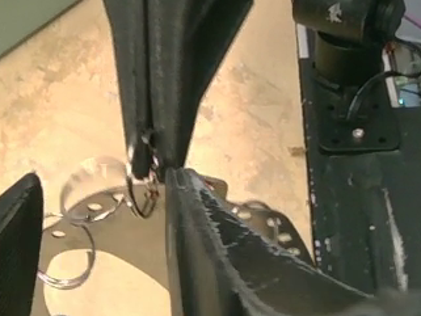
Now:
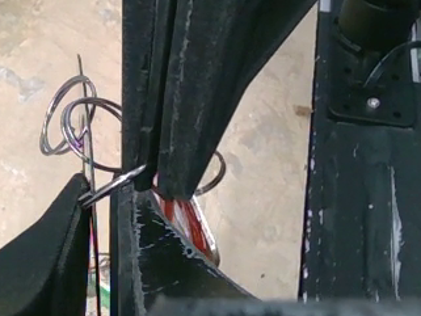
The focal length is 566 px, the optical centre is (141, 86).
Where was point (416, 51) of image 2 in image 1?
[392, 80]
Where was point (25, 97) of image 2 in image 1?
[49, 181]
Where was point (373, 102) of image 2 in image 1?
[358, 133]
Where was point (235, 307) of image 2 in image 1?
on the gripper
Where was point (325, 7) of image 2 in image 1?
[304, 53]
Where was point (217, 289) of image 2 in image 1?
on the gripper
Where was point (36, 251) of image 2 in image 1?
on the gripper
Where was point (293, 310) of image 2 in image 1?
on the gripper
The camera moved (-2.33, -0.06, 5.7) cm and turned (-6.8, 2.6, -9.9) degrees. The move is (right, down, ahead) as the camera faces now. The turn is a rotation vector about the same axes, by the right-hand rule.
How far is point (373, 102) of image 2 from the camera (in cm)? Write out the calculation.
Same point in image 1: (358, 133)
Lens distortion: small
Corrected for the turn = (358, 133) rotated by (6.8, -2.6, 9.9) degrees = (323, 99)
Parallax in x = 323 - 373 = -50 px
Pixels from centre = 323 - 141 = 182 px
Depth = (focal length * move right - pixels from centre * move ahead) / parallax = (566 * (-2.33) - 182 * 5.7) / (-50) = (-1318.78 - 1037.4) / (-50) = -2356.18 / (-50) = 47.1 cm
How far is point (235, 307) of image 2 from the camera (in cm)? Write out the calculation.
Same point in image 1: it moves with the camera, so can't triangulate
Depth by eye: about 3.5 cm
